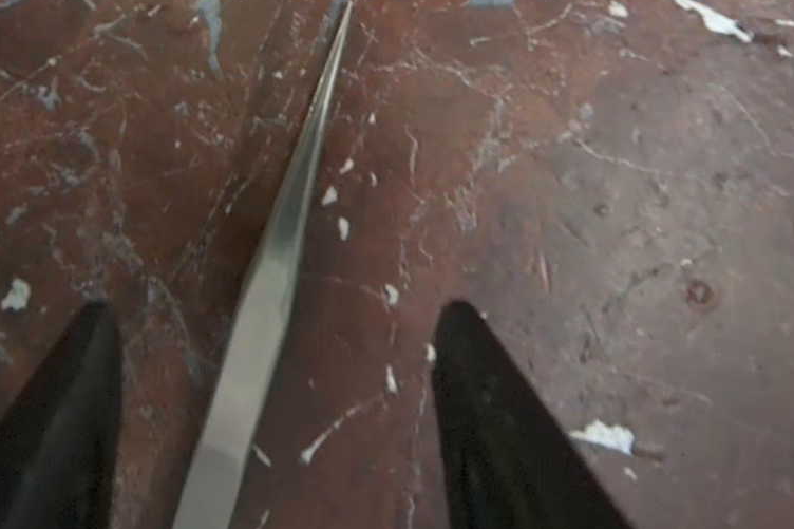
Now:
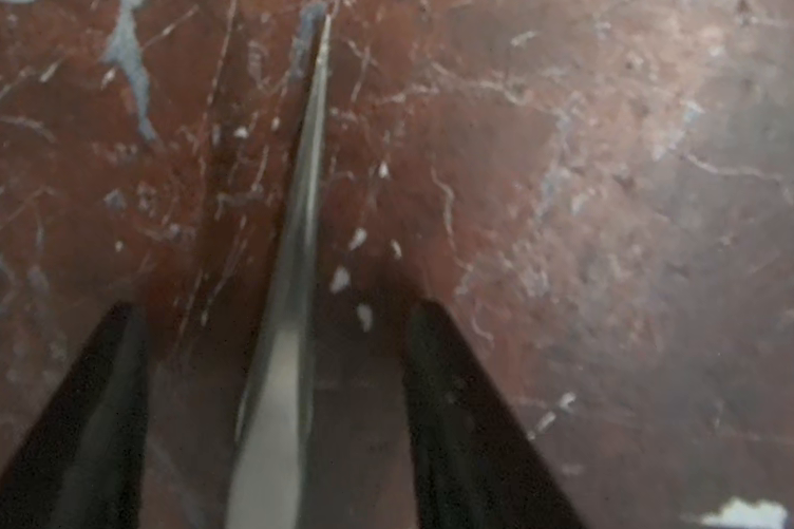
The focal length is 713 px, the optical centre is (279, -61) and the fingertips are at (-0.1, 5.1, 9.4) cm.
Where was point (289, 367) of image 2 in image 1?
[285, 262]
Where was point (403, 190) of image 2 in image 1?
[383, 136]
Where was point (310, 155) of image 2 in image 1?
[323, 100]
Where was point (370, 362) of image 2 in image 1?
[342, 263]
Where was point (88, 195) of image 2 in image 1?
[163, 103]
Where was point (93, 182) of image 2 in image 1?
[169, 93]
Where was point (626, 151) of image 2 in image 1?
[539, 132]
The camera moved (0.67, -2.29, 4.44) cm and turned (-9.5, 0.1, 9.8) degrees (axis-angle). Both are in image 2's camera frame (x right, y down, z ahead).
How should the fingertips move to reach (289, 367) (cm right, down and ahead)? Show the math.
Same point in image 1: (285, 262)
Lens distortion: small
Without the rotation = (285, 262) rotated by (9.5, -0.1, -9.8) degrees = (325, 124)
Shift in y = 124 − 367 = -243 px
Pixels from centre = 124 − (-61) = 185 px
Depth = (focal length × move down − pixels from centre × move ahead) / shift = (713 × (-2.29) − 185 × 4.44) / (-243) = (-1632.77 − 821.4) / (-243) = -2454.17 / (-243) = 10.1 cm
Right of the camera ≈ 0.1 cm
Down from the camera ≈ 5.7 cm
Offset = (right, down, depth) − fingertips = (0.1, 5.7, 10.1) − (-0.1, 5.1, 9.4) = (0.2, 0.6, 0.7) cm
Between the fingers? yes
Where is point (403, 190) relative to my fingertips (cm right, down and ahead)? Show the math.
Same point in image 1: (383, 136)
Lens distortion: small
Without the rotation = (383, 136) rotated by (9.5, -0.1, -9.8) degrees = (400, -6)
Shift in y = -6 − 190 = -196 px
Pixels from centre = -6 − (-61) = 55 px
Depth = (focal length × move down − pixels from centre × move ahead) / shift = (713 × (-2.29) − 55 × 4.44) / (-196) = (-1632.77 − 244.2) / (-196) = -1876.97 / (-196) = 9.6 cm
Right of the camera ≈ 1.7 cm
Down from the camera ≈ 3.1 cm
Offset = (right, down, depth) − fingertips = (1.7, 3.1, 9.6) − (-0.1, 5.1, 9.4) = (1.8, -2.0, 0.2) cm
Between the fingers? maybe
